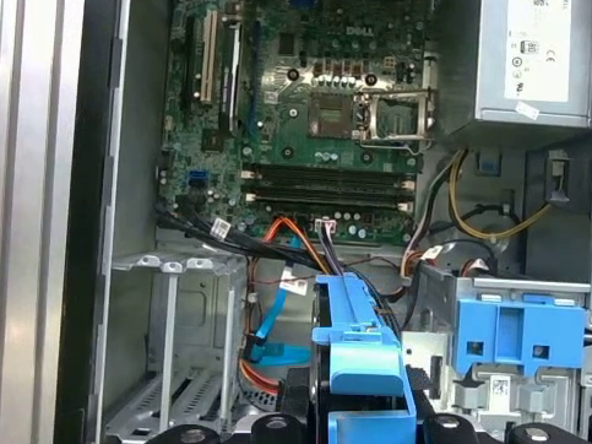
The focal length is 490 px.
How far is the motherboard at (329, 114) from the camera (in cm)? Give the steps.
Real size ≈ 24.8 cm
Edges: (166, 100), (430, 124)
Size in the image = √((430 - 166)² + (124 - 100)²) = 265 px
Depth = focal length · real size / size in the image = 490 · 24.8 / 265 = 45.9 cm
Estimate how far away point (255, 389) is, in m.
0.39
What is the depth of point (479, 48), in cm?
32.4
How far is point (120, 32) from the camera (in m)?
0.31
